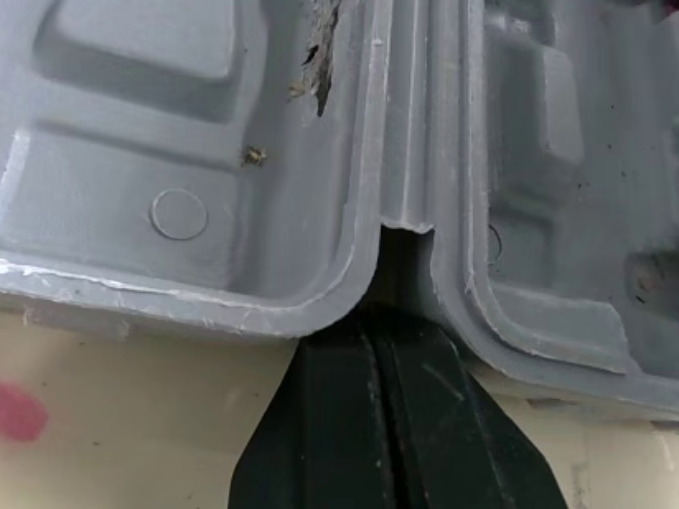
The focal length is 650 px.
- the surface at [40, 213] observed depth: 8 cm
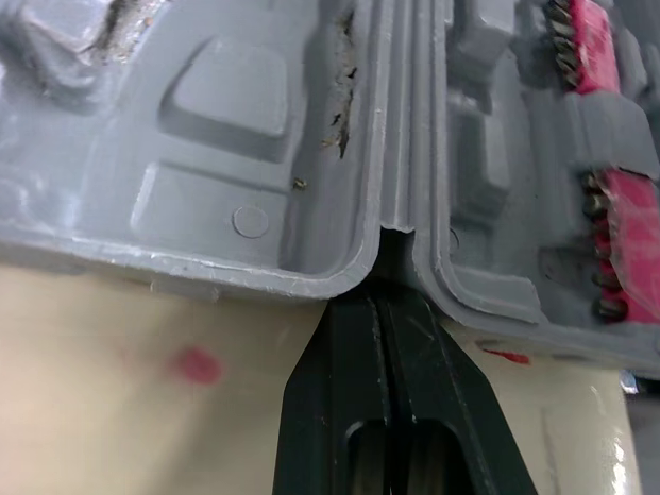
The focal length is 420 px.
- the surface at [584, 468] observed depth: 10 cm
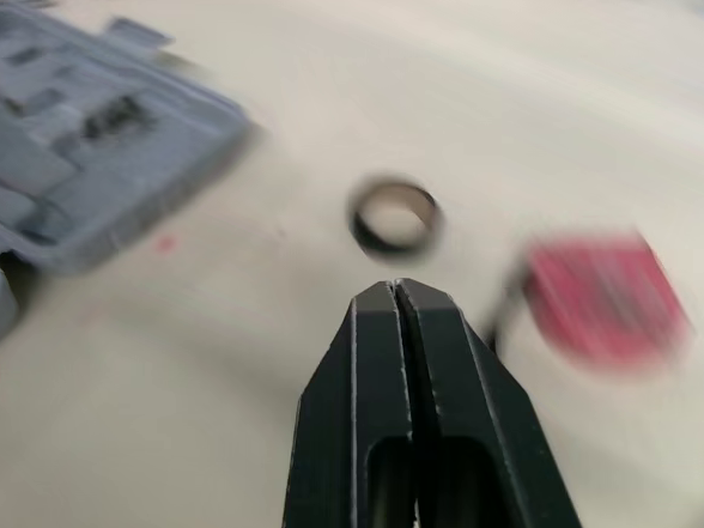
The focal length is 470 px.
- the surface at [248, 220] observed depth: 22 cm
